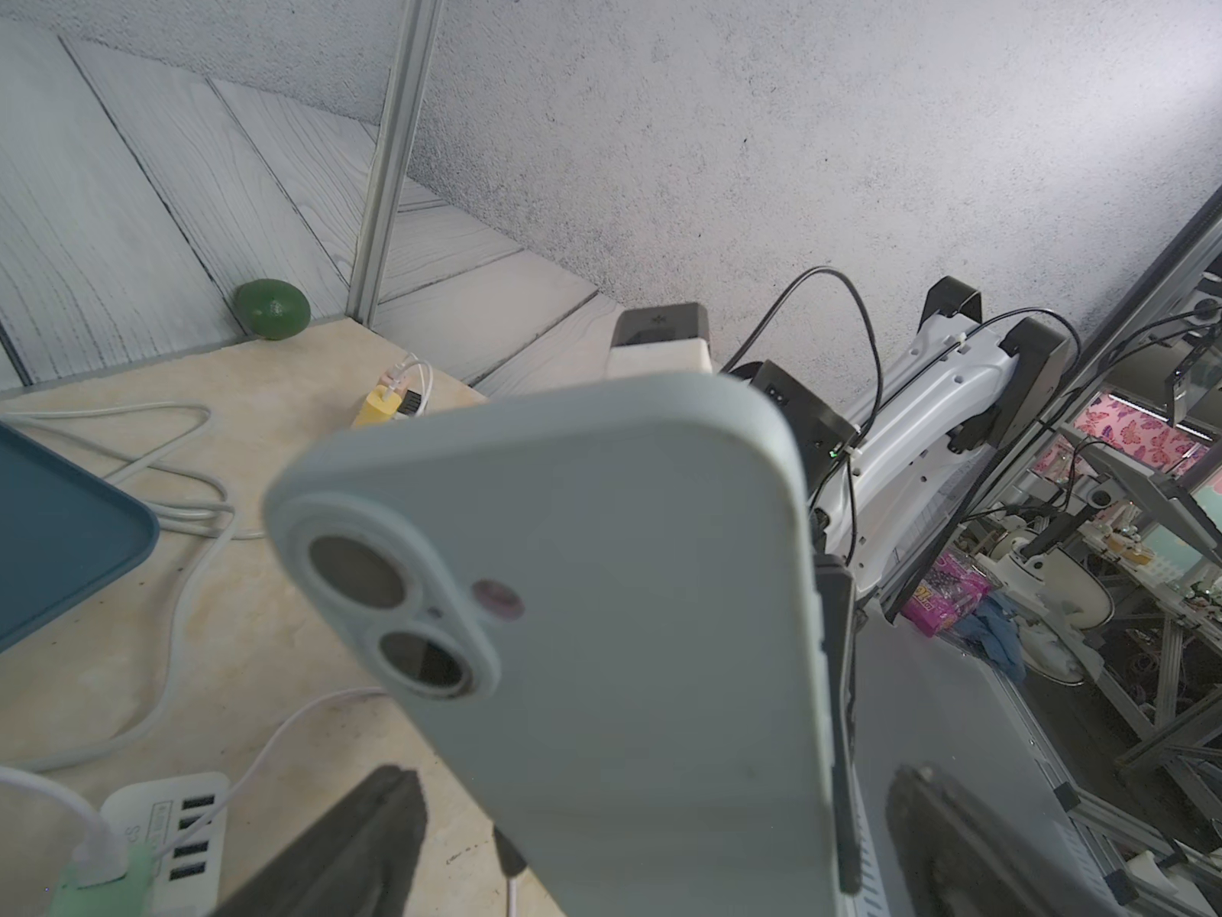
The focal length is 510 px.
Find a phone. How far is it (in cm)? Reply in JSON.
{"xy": [551, 555], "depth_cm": 6.3}
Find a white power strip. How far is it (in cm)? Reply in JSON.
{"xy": [148, 810], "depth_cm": 26.4}
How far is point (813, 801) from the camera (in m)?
0.096
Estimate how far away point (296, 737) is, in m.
0.320
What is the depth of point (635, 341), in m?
0.150
